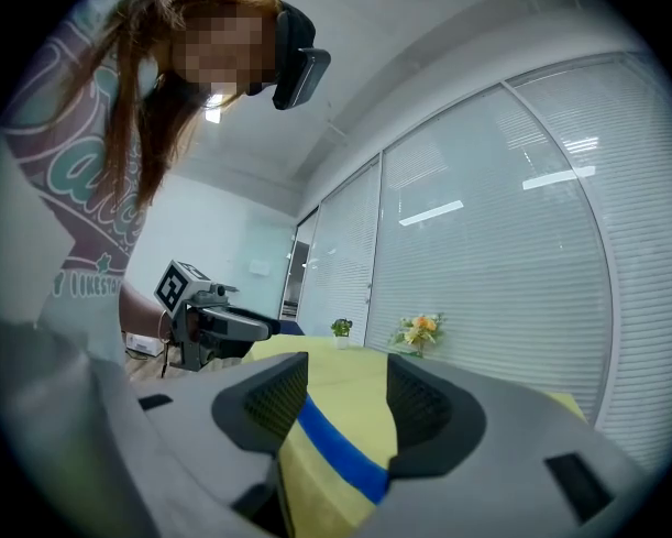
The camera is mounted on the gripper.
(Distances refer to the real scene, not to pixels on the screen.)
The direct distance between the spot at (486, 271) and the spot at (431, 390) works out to 69 cm.
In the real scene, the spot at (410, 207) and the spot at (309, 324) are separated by 129 cm, point to point.
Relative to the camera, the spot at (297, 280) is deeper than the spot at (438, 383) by 271 cm.
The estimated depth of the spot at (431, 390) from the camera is 6 cm.
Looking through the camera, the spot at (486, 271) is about 49 cm away.
